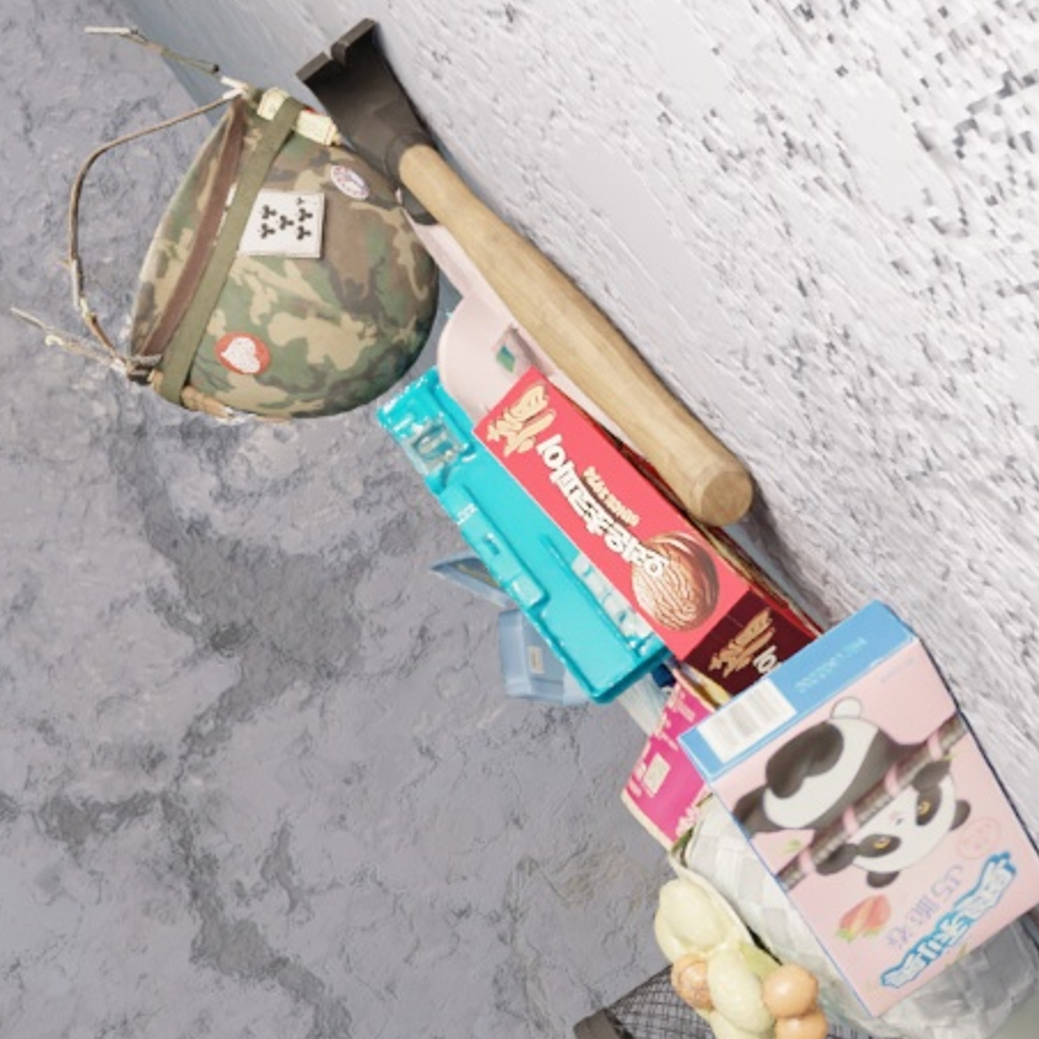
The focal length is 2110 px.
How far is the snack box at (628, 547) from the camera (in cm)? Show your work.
Edges: (499, 398), (771, 667)
Physical size ≈ 15.3 cm
Apparent size = √((771 - 499)² + (667 - 398)²) = 383 px
Depth = focal length × physical size / apparent size = 2110 × 15.3 / 383 = 84.3 cm
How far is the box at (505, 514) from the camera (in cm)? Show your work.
Edges: (382, 401), (621, 695)
Physical size ≈ 21.4 cm
Apparent size = √((621 - 382)² + (695 - 401)²) = 379 px
Depth = focal length × physical size / apparent size = 2110 × 21.4 / 379 = 119.1 cm
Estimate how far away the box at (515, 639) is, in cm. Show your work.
Edges: (445, 559), (559, 706)
Physical size ≈ 12.0 cm
Apparent size = √((559 - 445)² + (706 - 559)²) = 186 px
Depth = focal length × physical size / apparent size = 2110 × 12.0 / 186 = 136.1 cm
